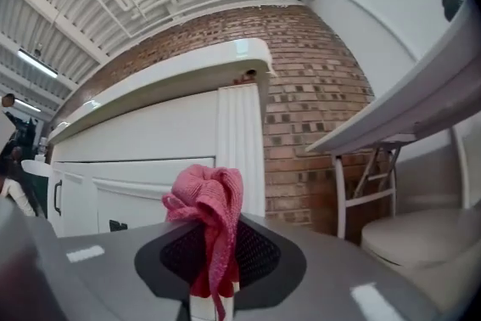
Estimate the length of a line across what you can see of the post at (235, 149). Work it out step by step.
True span ~ 4.9 cm
Endpoints: (217, 150), (262, 149)
Span in the image = sqrt((262 - 217)**2 + (150 - 149)**2) = 45 px
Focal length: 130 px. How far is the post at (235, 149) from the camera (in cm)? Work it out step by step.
Depth = focal length * true span / span in the image = 130 * 4.9 / 45 = 14.2 cm
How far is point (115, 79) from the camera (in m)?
1.195
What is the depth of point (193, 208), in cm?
8.7
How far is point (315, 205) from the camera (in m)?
0.505
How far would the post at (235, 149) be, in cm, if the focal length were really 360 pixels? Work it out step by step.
Depth = focal length * true span / span in the image = 360 * 4.9 / 45 = 39.2 cm
